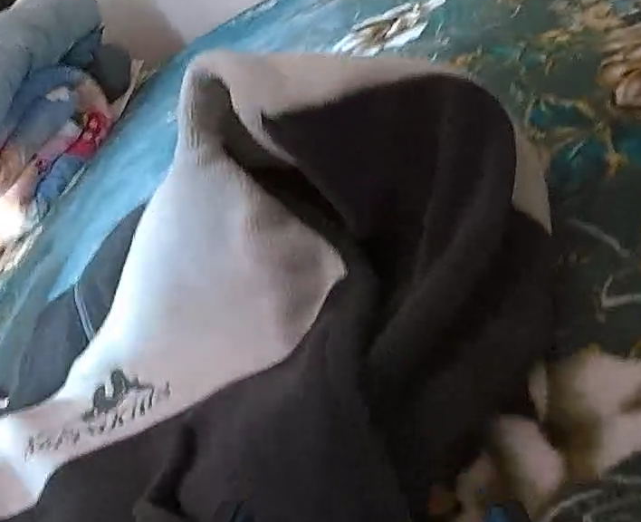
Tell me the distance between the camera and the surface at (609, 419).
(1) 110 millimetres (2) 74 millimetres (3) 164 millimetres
3
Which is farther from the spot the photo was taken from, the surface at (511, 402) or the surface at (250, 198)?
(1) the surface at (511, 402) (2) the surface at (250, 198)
2
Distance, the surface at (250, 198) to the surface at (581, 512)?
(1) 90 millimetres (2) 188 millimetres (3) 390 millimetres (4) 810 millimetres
2
